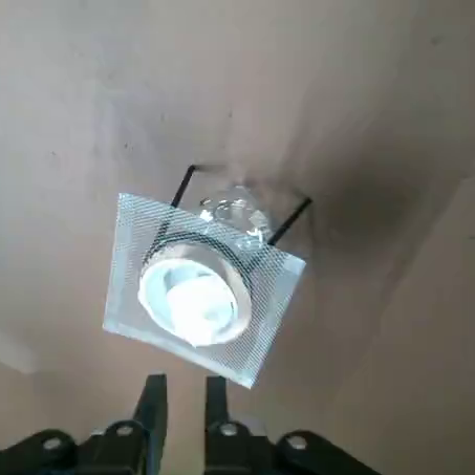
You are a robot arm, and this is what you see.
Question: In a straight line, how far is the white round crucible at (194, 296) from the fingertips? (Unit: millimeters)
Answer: 128

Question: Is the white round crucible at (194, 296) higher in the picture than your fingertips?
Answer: yes

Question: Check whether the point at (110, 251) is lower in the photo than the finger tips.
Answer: no

